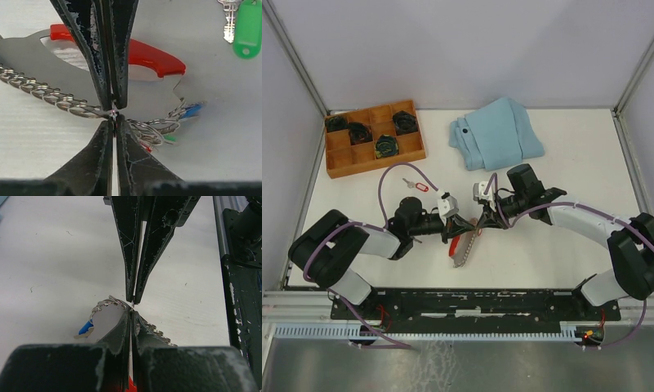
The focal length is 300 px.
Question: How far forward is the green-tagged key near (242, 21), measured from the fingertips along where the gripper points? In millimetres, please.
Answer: 110mm

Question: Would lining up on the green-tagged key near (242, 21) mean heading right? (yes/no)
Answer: Yes

